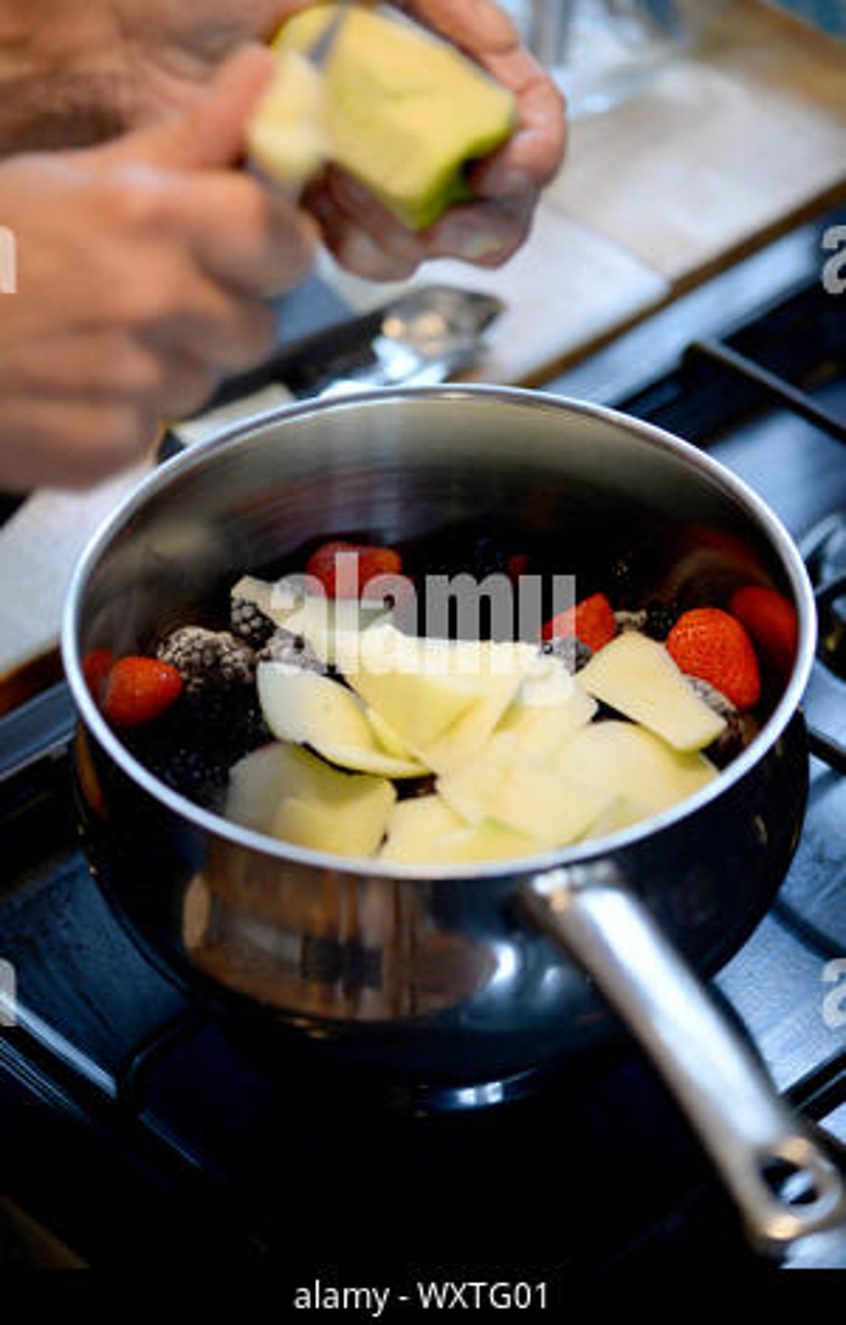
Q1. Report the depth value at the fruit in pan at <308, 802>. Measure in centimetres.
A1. 51.1

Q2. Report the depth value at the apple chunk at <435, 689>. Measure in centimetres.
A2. 50.9

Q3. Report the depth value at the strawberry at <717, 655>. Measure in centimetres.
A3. 53.8

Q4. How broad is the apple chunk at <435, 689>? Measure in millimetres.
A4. 39

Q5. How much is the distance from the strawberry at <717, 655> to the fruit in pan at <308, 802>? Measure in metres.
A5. 0.106

